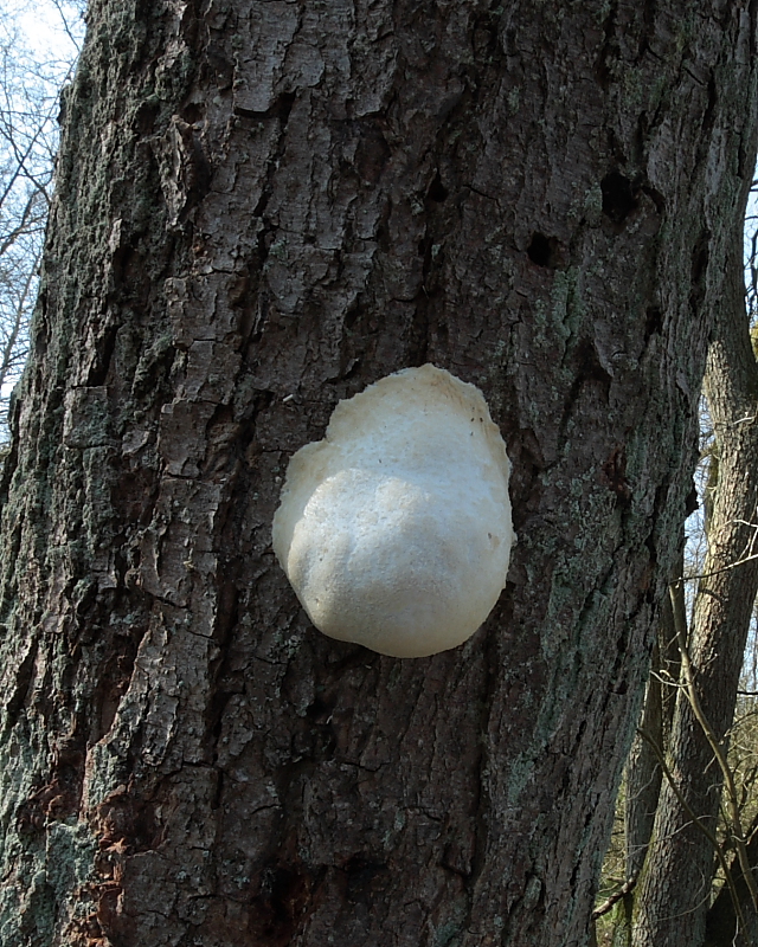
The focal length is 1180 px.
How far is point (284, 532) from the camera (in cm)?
43.2
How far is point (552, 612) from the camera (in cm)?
44.7
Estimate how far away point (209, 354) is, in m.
0.43
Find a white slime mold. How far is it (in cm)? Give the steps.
Location: (399, 516)
Edge pixels: (373, 649), (430, 365)
Apparent size = √((430 - 373)² + (649 - 365)²) = 290 px
Real size ≈ 10.5 cm
Depth = focal length · real size / apparent size = 1180 · 10.5 / 290 = 42.7 cm
